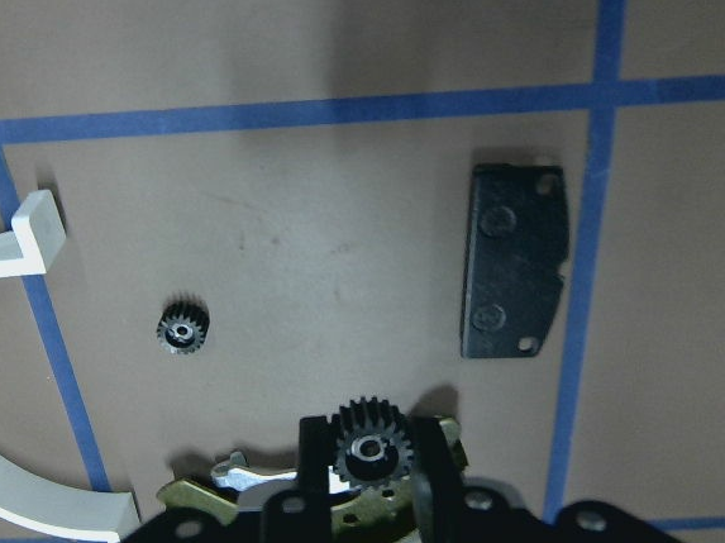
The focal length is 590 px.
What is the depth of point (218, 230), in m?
0.249
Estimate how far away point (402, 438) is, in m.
0.146
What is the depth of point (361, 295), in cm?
26.2
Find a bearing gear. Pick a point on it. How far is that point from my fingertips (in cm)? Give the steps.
Where the fingertips would meet: at (369, 453), depth: about 16.0 cm
Bearing gear: at (372, 437), depth: about 14.8 cm
Ahead = object depth - fingertip depth = 14.8 - 16.0 = -1.2 cm
Right of the fingertips: about 0.0 cm
Down from the fingertips: about -0.9 cm
Distance = sqrt(ahead^2 + right^2 + down^2) = sqrt((-1.2)^2 + 0.0^2 + (-0.9)^2) = 1.5 cm
